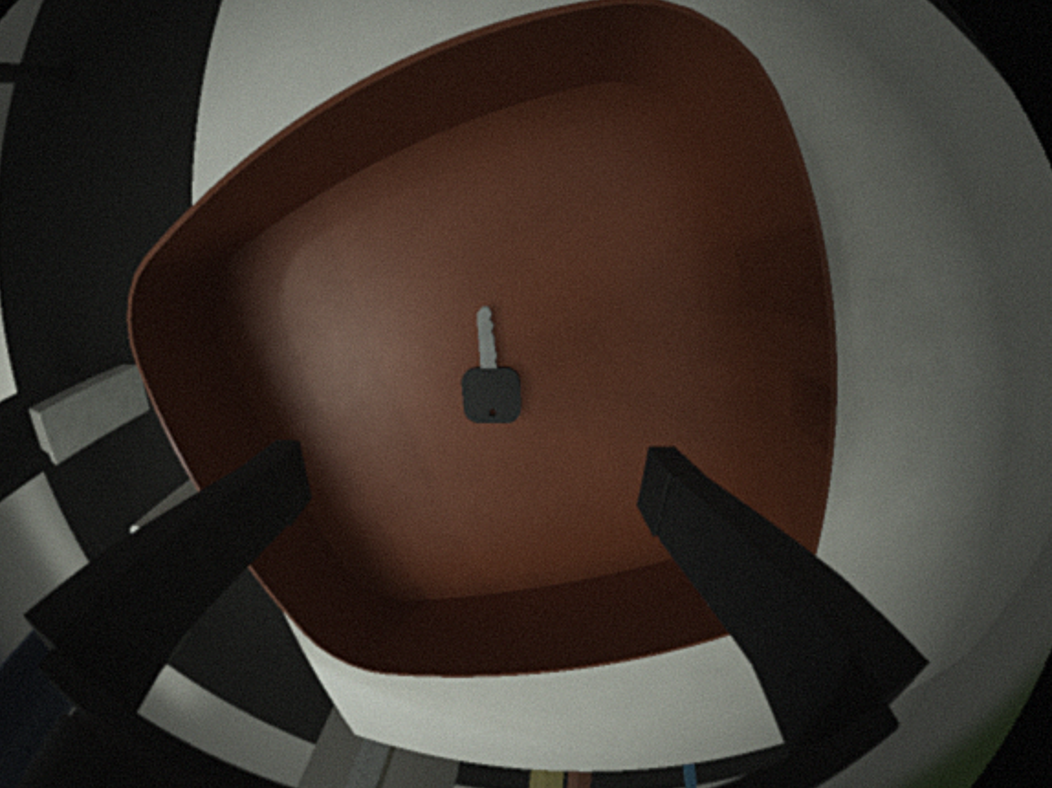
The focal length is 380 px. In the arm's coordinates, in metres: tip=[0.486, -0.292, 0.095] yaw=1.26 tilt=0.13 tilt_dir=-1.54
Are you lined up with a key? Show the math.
Key: pixel (490, 382)
Where the gripper would land: (497, 396)
Gap right in the picture ≈ -0.004 m
Gap up in the picture ≈ 0.007 m
Picture right, in the arm's axes = (cos(yaw), sin(yaw)) = (cos(1.26), sin(1.26)) = (0.306, 0.952)
Picture up, in the arm's axes = (-sin(yaw), cos(yaw)) = (-0.952, 0.306)
Move = gap right × picture right + gap up × picture up = -0.004 × (0.306, 0.952) + 0.007 × (-0.952, 0.306) = (-0.008, -0.002) m
Target = tip + move = (0.486, -0.292) + (-0.008, -0.002) = (0.478, -0.294) m
Length of the move = √((-0.008)² + (-0.002)²) = 0.008 m
Lined up (within 0.02 m)? 0.008 < 0.02, so yes
